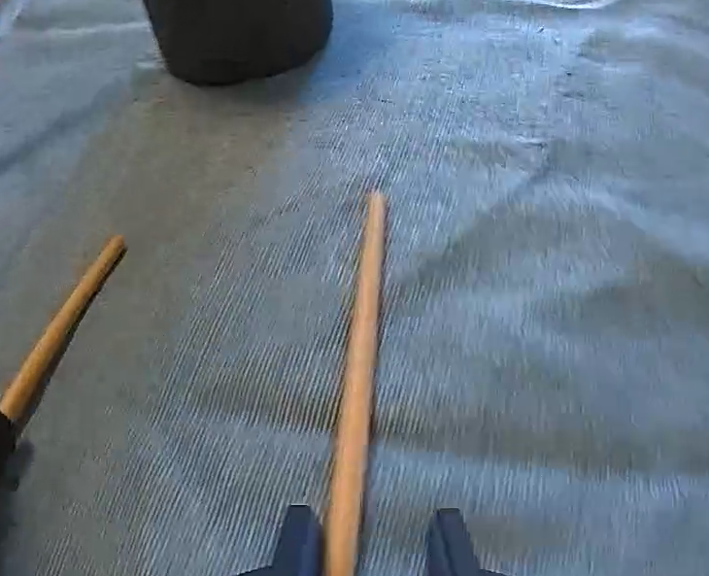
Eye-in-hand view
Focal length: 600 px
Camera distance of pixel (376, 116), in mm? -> Roughly 203 mm.
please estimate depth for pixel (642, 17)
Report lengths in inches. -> Roughly 9.3 in.
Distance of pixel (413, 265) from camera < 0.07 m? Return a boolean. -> False
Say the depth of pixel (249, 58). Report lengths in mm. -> Roughly 214 mm.
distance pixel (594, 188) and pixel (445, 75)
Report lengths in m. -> Roughly 0.074 m.
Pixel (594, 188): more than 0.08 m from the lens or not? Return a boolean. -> True
